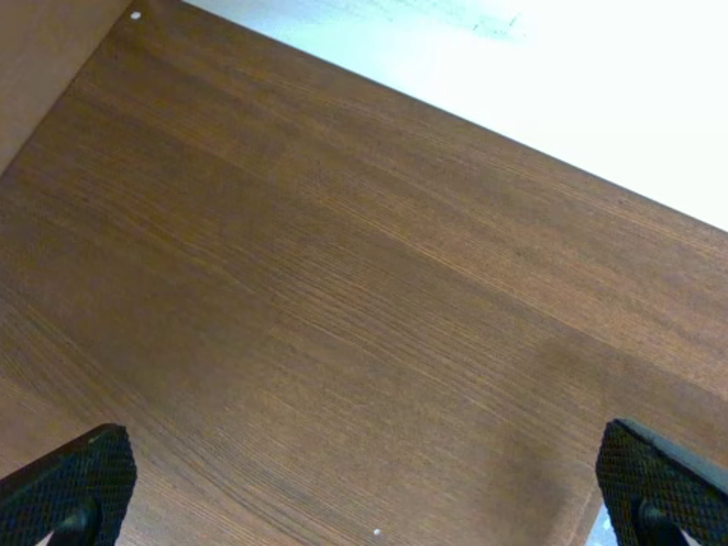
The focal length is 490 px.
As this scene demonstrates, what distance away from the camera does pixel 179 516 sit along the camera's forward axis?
0.41m

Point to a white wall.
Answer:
[672, 91]

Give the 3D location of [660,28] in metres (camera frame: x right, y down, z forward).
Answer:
(0.197, -0.163, 0.321)

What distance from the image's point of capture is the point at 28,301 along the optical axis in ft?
1.53

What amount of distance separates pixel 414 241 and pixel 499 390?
155mm

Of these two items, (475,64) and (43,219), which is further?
(43,219)

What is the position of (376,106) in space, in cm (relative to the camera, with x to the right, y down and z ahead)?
(1.4, -17.1, 50.8)

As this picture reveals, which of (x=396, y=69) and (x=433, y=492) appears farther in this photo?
(x=396, y=69)

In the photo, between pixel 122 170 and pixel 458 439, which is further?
pixel 122 170

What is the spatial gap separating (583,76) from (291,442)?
0.38 m

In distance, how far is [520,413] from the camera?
0.42 meters

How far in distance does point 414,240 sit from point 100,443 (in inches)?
15.67

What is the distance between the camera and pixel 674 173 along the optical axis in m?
0.43

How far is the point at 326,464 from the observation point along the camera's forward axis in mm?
417

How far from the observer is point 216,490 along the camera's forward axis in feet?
1.36

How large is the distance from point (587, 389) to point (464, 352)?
11.0 cm

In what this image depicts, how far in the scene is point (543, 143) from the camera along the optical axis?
0.48 metres

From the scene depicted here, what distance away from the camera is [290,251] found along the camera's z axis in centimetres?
47.0
